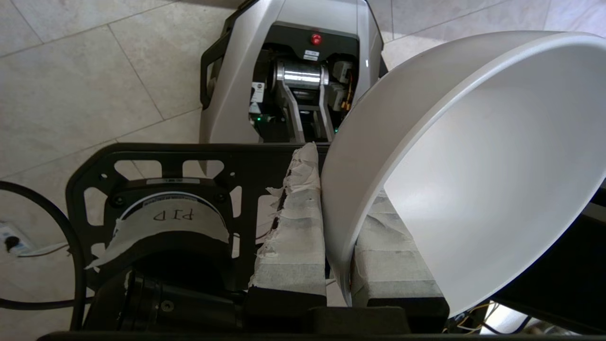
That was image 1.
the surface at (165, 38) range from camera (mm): 967
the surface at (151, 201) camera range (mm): 242
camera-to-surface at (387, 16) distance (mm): 1115
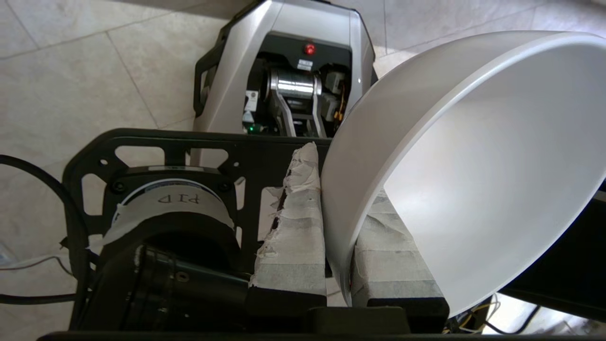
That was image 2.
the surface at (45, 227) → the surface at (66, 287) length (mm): 323
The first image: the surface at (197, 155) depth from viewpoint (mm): 283
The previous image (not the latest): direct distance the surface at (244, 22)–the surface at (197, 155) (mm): 620
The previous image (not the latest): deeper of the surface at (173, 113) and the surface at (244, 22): surface at (173, 113)
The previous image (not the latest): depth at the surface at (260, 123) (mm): 1069
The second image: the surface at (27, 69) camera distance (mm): 903
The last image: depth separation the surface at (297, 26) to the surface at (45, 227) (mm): 340
